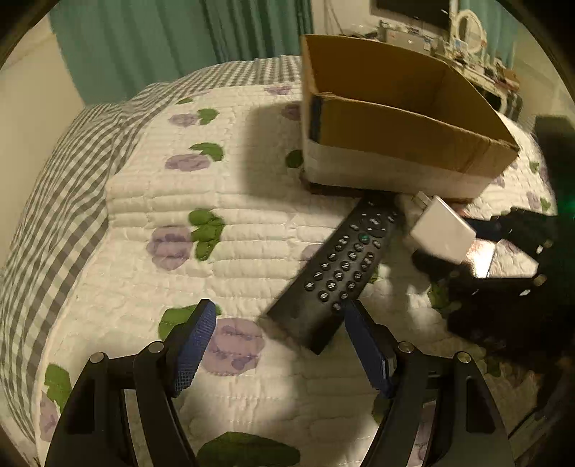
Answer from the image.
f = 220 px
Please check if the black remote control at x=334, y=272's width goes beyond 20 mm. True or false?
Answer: True
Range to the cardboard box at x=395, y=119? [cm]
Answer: About 11.3 cm from the camera.
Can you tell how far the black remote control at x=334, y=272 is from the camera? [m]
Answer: 0.147 m.
